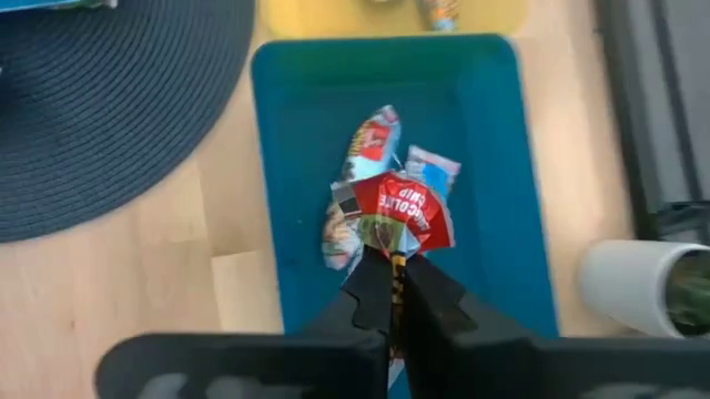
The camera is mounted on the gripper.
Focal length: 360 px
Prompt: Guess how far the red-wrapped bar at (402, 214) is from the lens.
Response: 92 millimetres

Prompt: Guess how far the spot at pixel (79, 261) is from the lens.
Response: 251 millimetres

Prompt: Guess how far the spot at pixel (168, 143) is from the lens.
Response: 266 millimetres

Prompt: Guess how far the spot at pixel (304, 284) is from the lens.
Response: 280 millimetres

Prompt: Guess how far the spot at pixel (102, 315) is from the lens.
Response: 252 millimetres

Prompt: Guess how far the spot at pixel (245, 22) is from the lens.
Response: 284 millimetres

